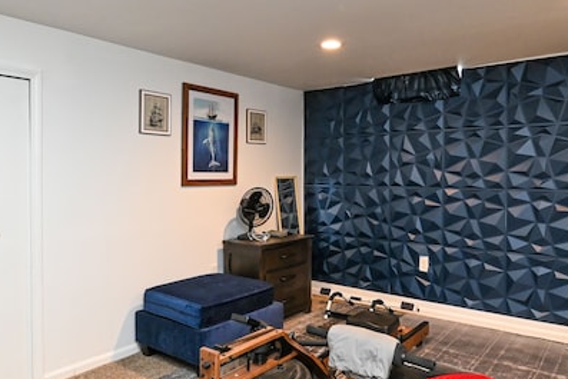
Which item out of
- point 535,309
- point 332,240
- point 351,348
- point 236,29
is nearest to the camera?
point 351,348

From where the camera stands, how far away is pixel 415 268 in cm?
443

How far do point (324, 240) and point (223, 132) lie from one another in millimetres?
1792

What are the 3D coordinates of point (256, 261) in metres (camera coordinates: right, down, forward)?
(-0.24, 0.64, 3.98)

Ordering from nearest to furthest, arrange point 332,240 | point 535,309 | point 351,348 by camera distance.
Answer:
1. point 351,348
2. point 535,309
3. point 332,240

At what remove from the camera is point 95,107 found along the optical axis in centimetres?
324

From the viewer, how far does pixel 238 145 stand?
4418 millimetres

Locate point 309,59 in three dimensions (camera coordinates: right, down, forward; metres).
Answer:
(0.22, -1.11, 3.73)

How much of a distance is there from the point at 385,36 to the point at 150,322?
8.87 feet

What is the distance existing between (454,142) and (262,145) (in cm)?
194

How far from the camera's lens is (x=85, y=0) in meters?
2.47

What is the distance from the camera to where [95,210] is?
3.27m

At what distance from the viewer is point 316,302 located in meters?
4.76

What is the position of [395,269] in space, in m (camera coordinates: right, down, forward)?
(1.16, 0.83, 4.57)

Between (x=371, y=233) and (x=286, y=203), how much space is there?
100cm

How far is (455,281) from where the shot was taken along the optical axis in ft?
13.7

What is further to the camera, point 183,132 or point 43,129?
point 183,132

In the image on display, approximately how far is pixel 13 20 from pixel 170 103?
49.3 inches

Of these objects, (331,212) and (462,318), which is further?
(331,212)

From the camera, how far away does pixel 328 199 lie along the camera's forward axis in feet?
16.7

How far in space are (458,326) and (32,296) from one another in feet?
11.2

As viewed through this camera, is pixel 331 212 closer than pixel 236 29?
No

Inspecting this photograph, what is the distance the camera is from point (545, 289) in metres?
3.70
